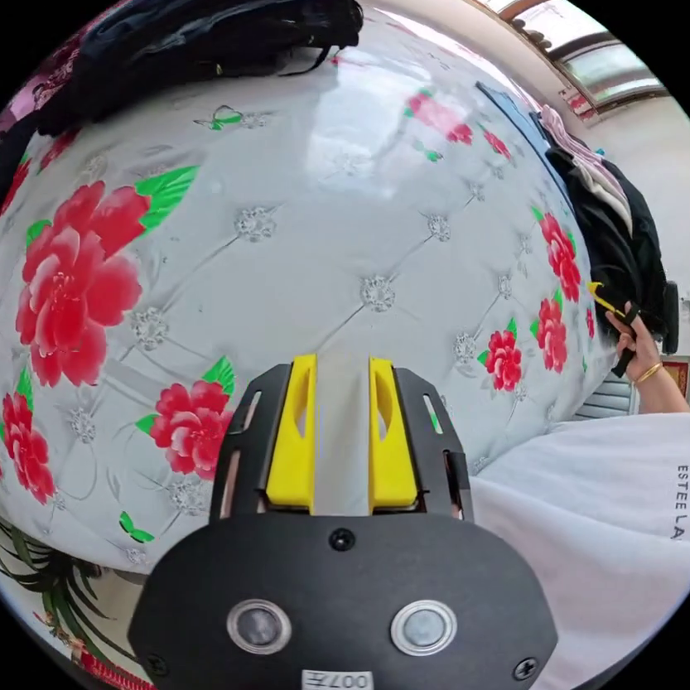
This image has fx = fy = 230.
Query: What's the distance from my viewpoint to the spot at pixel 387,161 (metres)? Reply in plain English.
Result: The depth is 0.234m.
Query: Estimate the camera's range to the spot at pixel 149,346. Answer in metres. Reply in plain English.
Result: Roughly 0.153m.
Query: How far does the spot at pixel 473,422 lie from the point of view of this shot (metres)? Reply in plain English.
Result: Depth: 0.243m.
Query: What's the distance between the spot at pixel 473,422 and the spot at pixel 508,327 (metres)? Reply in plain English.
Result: Looks like 0.142m.
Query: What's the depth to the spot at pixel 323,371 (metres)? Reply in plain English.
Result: It's 0.196m away.
